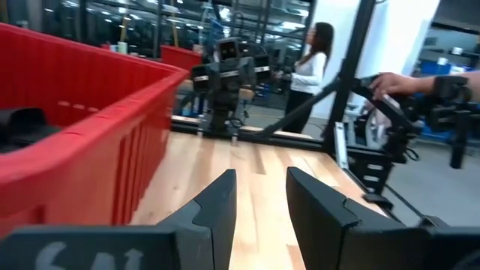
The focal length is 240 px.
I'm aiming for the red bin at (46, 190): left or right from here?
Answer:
left
